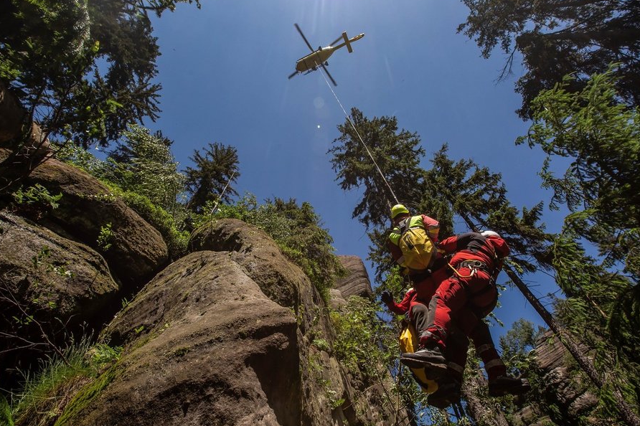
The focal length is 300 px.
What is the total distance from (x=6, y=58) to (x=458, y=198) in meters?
12.9

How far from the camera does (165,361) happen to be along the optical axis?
2637 millimetres

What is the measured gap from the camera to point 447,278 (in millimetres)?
4384

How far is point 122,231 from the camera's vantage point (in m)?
6.10

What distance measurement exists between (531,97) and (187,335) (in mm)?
15719

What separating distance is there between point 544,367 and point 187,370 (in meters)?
19.6

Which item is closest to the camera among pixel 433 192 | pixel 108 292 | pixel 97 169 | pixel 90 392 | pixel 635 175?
pixel 90 392

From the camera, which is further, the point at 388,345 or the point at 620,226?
the point at 388,345

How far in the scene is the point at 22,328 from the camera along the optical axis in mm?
4132

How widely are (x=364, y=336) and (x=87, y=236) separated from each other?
5660mm

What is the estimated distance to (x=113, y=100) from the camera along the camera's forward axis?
4059mm

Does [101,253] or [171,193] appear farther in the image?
[171,193]

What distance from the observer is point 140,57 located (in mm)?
13465

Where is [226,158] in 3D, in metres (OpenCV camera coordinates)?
(-4.52, -2.62, 14.38)

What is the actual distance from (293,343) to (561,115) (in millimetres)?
5374

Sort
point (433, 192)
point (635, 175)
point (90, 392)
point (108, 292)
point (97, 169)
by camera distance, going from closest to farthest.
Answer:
point (90, 392), point (635, 175), point (108, 292), point (97, 169), point (433, 192)

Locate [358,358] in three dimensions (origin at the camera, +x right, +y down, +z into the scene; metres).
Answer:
(0.78, 2.97, 6.07)

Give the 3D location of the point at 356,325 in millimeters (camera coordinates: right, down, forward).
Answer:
(741, 2268, 5996)

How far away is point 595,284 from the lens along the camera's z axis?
4529 mm

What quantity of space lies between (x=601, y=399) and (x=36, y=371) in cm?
836

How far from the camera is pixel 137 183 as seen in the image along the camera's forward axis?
8.67 metres

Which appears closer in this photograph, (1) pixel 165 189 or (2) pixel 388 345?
(2) pixel 388 345

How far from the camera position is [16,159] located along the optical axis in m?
4.94
